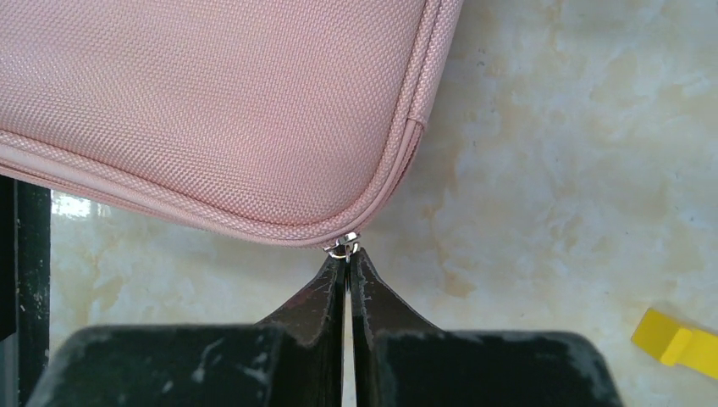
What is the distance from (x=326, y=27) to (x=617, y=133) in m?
0.194

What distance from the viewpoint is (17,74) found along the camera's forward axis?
11.7cm

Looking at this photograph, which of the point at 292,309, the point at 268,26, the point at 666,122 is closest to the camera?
the point at 292,309

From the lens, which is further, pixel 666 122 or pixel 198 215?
pixel 666 122

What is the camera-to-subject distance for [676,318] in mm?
232

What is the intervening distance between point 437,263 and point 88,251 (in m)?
0.236

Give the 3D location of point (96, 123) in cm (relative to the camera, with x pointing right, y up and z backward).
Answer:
(-8.6, 2.7, -11.8)

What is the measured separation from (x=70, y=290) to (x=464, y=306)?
0.885 feet

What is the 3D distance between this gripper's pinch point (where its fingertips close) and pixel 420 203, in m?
0.094

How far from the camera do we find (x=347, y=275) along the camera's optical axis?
115 mm

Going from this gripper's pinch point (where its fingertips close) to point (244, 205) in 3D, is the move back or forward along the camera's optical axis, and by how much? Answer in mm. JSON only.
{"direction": "back", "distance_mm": 30}

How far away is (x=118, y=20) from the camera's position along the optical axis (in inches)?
4.60

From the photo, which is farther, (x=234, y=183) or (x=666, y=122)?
(x=666, y=122)

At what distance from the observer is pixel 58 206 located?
9.61 inches

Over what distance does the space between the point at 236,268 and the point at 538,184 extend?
0.201m

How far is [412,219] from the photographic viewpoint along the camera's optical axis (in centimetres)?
23.2

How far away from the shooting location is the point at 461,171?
0.740ft

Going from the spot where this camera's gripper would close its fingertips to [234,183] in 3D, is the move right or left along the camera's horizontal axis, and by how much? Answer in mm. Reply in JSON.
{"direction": "left", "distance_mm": 36}

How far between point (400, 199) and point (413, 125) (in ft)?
0.364

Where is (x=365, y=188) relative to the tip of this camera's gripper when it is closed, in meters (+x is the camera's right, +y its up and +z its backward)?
(0.006, 0.026, 0.026)

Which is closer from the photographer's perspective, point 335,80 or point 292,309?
point 292,309

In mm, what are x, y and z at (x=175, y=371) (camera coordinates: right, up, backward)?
(-16, -14, -32)

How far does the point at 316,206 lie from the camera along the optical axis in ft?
0.396

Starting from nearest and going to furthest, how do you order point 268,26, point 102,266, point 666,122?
point 268,26, point 666,122, point 102,266

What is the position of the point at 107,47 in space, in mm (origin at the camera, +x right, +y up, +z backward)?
(-81, 51, -117)

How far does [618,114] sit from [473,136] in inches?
3.37

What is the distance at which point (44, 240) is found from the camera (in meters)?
0.252
